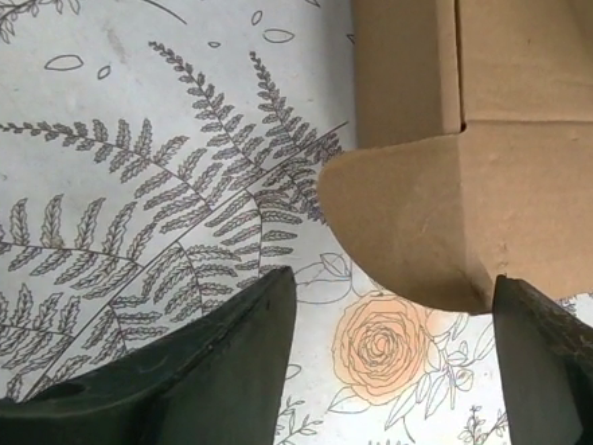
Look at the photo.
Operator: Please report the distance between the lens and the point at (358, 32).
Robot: about 18.6 cm
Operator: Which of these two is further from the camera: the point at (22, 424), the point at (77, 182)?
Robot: the point at (77, 182)
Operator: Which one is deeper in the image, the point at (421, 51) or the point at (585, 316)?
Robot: the point at (585, 316)
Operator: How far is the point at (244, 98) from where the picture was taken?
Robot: about 17.9 cm
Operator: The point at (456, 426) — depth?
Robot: about 21.6 cm
